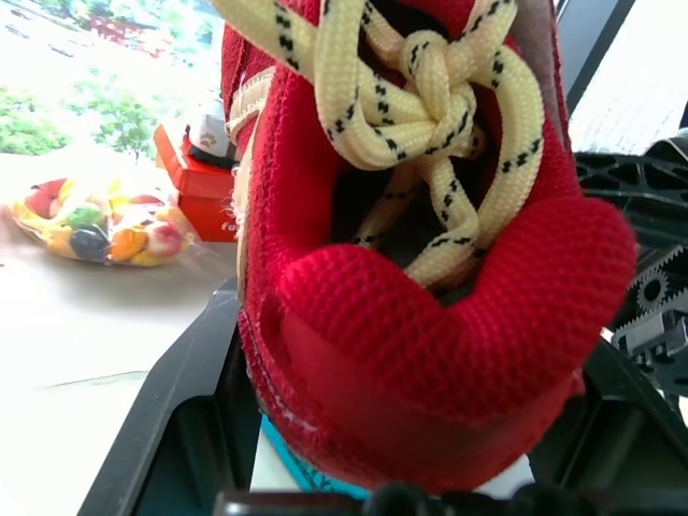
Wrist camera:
Please determine whether the surface at x=123, y=307 is closer to the camera than the surface at x=547, y=223. (yes/no)

No

What's the range from the camera to the surface at x=261, y=168, in mm?

65

Need depth of the surface at x=337, y=157 from the camera. Use mm.

65

How far away does the surface at x=225, y=356 sit from the point where this was shot, in mm?

67

What is the true 3D distance from the surface at x=337, y=157 to the surface at x=261, y=168, in mm?

12

What distance separates the surface at x=547, y=223 from the surface at x=225, y=356, in mm?

51

